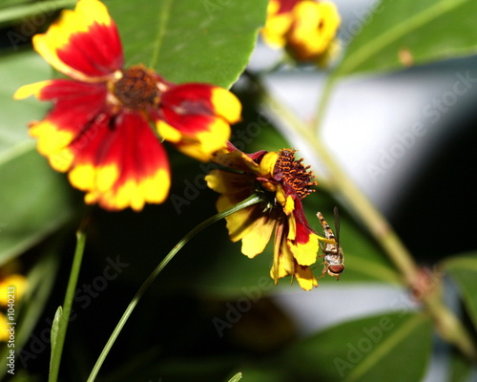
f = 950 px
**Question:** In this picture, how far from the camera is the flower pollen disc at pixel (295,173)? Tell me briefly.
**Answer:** From the lens, the flower pollen disc at pixel (295,173) is about 13.4 centimetres away.

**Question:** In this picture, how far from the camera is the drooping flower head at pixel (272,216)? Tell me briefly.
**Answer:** From the lens, the drooping flower head at pixel (272,216) is about 12.9 centimetres away.

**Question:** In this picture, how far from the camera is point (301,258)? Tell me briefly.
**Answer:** From the lens, point (301,258) is about 12.1 centimetres away.

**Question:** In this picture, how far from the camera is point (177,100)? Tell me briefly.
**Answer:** From the lens, point (177,100) is about 13.7 centimetres away.

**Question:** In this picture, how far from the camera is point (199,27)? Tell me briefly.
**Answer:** From the lens, point (199,27) is about 15.4 centimetres away.

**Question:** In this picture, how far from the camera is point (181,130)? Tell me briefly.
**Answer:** From the lens, point (181,130) is about 13.1 centimetres away.

